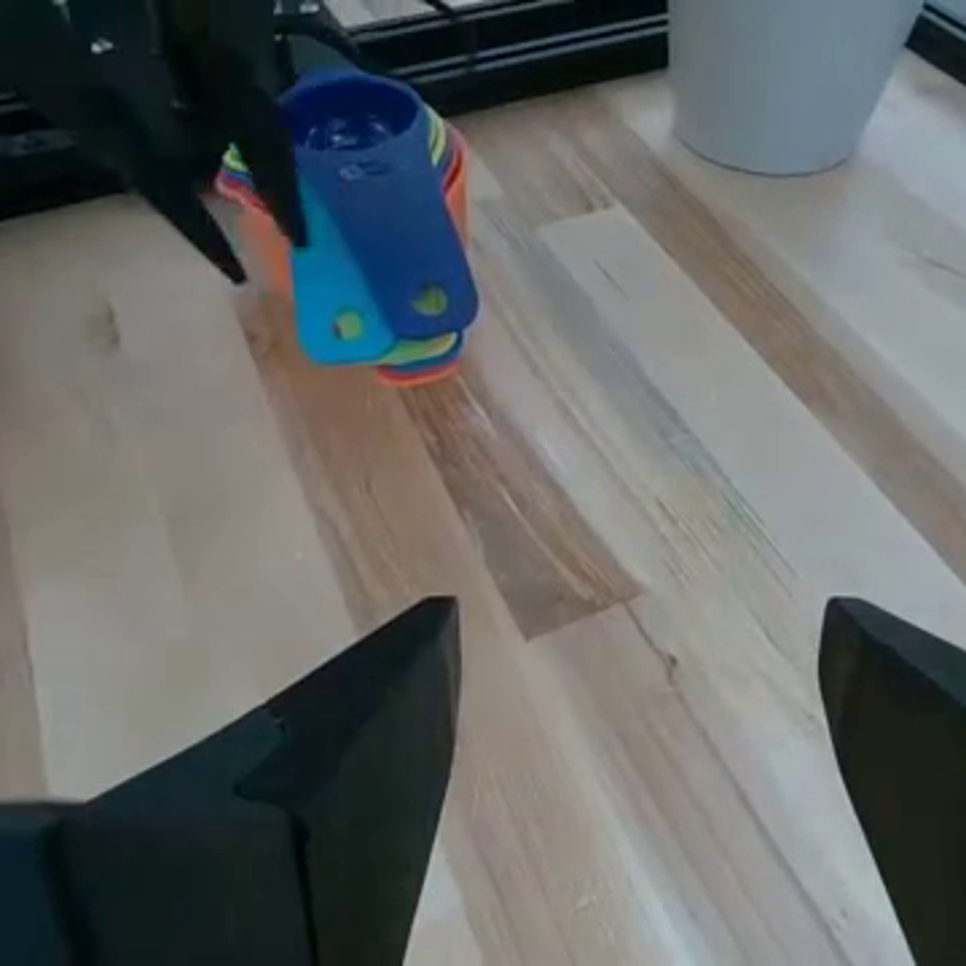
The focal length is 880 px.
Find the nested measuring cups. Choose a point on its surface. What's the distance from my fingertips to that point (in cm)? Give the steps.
Where the fingertips would meet: pixel (653, 636), depth ~ 10.9 cm
Nested measuring cups: pixel (366, 229), depth ~ 25.4 cm
Ahead = object depth - fingertip depth = 25.4 - 10.9 = 14.5 cm
Right of the fingertips ~ -6.9 cm
Down from the fingertips ~ -9.3 cm
Distance = sqrt(ahead**2 + right**2 + down**2) = sqrt(14.5**2 + (-6.9)**2 + (-9.3)**2) = 18.6 cm
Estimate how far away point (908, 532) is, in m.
0.286
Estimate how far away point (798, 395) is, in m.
0.324
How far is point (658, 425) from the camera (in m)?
0.313
